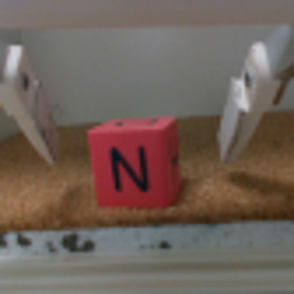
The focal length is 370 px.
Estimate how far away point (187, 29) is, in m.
0.410
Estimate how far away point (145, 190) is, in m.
0.152
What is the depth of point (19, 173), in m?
0.226
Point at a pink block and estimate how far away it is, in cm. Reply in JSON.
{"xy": [134, 166], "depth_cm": 15.1}
